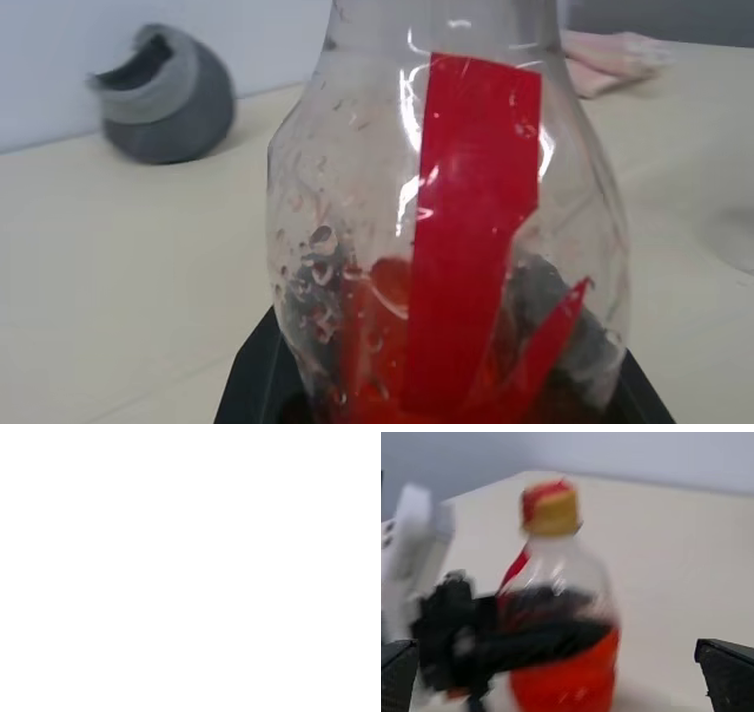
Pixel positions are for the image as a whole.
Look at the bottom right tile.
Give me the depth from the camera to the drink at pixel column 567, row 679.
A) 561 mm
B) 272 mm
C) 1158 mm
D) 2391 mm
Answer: B) 272 mm
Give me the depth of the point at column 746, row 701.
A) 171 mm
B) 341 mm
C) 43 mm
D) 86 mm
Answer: D) 86 mm
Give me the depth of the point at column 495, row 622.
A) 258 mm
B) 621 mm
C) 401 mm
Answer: A) 258 mm
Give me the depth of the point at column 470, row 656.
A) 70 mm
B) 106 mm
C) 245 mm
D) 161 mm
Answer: C) 245 mm
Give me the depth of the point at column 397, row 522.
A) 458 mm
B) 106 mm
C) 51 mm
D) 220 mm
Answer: D) 220 mm
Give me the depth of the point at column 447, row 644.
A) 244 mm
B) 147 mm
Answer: A) 244 mm
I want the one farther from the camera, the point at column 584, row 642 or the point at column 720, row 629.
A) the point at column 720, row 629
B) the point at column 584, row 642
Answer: A) the point at column 720, row 629
